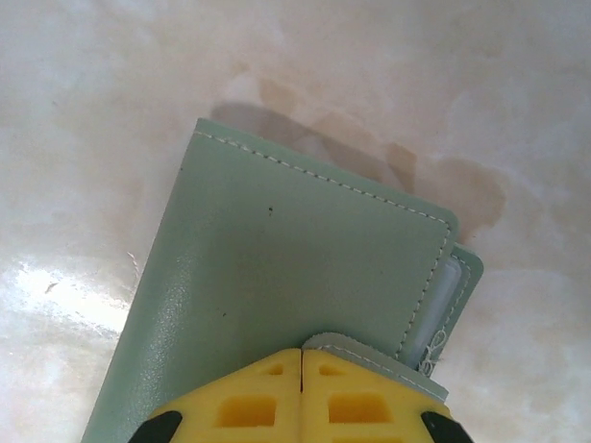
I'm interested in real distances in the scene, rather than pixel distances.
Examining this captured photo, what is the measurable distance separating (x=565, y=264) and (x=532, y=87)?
0.05 meters

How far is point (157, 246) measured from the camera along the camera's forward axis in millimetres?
79

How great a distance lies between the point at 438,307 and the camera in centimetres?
9.1

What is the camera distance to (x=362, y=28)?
86 mm

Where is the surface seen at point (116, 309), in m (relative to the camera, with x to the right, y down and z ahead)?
(-0.042, 0.021, 0.088)

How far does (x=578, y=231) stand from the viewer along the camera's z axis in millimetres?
106

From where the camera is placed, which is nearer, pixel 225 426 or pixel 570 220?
pixel 225 426

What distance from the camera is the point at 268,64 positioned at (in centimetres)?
8.4

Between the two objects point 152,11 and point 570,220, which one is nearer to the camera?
point 152,11

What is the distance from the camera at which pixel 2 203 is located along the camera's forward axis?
0.263 feet

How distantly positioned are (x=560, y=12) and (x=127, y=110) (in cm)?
10.7

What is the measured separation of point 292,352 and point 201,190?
0.139ft

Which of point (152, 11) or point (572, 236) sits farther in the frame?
point (572, 236)

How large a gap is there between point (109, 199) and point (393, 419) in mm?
72

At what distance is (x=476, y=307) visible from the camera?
10.5cm

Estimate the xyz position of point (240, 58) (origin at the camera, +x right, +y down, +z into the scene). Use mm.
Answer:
(-12, -36, 83)

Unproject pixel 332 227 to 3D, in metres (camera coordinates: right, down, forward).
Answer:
(0.008, 0.001, 0.082)

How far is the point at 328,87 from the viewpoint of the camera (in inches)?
3.45

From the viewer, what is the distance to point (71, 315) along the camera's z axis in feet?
0.28

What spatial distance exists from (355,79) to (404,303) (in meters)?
0.05

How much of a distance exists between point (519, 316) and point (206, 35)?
0.11m
